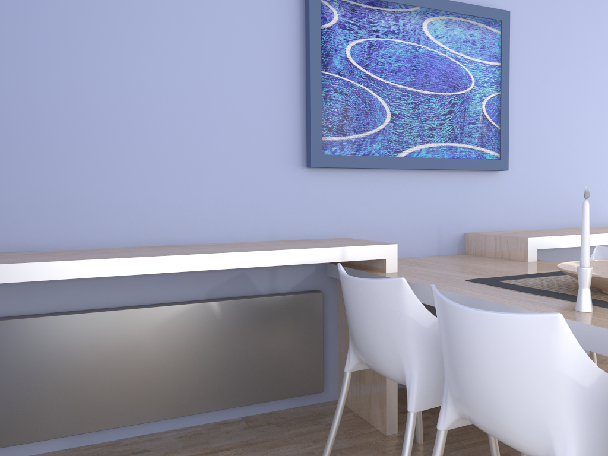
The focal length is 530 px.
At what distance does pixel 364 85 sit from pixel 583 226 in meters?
1.45

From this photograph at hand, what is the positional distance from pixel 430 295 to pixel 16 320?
5.20 feet

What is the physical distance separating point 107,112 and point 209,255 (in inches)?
31.6

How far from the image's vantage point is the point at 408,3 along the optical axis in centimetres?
271

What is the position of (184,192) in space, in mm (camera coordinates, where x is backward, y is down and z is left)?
(-2364, -161, 537)

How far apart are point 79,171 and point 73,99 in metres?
0.29

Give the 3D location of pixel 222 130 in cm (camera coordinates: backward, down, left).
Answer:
(-242, -45, 37)

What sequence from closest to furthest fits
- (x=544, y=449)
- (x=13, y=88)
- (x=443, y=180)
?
(x=544, y=449), (x=13, y=88), (x=443, y=180)

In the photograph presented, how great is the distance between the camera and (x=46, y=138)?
213 centimetres

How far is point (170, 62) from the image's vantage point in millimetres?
2315

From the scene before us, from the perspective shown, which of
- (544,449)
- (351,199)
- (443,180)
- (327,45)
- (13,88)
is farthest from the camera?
(443,180)

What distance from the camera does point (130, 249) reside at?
218 cm

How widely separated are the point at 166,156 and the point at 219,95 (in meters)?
0.37

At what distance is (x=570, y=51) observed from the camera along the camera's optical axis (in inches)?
130

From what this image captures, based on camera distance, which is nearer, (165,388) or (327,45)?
(165,388)

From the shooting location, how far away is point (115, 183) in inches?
88.4

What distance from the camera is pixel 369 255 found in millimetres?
2234

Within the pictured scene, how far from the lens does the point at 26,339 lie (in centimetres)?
206

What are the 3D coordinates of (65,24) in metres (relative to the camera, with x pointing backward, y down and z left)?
(-2.14, -0.83, 0.97)

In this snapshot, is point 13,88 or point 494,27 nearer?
point 13,88

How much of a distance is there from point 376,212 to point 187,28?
50.3 inches

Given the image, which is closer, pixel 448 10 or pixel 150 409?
pixel 150 409

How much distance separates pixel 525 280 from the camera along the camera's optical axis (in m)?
2.01
